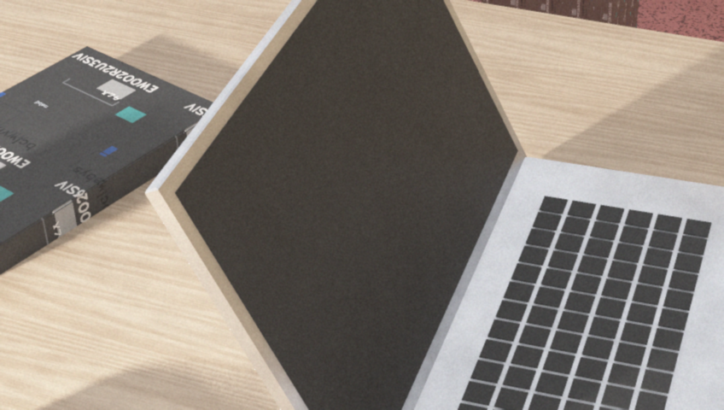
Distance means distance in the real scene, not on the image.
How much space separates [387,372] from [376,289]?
0.05 metres

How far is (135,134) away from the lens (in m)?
1.08

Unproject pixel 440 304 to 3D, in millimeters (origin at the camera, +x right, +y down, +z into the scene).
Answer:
(47, 60, 910)

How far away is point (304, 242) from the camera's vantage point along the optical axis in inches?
31.46

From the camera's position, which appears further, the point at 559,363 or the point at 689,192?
the point at 689,192

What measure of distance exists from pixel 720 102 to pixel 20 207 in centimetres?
51.3

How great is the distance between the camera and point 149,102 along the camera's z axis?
1118 mm

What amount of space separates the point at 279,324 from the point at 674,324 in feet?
0.89

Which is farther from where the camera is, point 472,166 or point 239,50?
point 239,50

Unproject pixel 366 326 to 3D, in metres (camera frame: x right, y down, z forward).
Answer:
(0.003, 0.067, 0.834)

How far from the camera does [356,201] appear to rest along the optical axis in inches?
33.58

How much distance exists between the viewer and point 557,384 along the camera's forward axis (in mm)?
870

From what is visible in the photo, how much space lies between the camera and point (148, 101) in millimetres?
1120

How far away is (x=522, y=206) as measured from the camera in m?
1.01

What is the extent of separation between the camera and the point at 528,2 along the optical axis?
8.965ft

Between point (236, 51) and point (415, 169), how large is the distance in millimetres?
342

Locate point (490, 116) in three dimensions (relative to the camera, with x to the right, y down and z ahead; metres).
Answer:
(0.087, -0.060, 1.024)

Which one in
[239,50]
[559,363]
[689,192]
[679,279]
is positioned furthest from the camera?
[239,50]

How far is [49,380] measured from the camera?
90.9cm

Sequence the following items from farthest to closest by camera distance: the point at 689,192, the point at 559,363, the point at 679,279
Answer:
the point at 689,192 > the point at 679,279 > the point at 559,363

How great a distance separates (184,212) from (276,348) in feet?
0.29

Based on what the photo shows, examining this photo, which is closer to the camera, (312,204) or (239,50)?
(312,204)

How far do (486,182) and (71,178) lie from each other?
0.28 meters
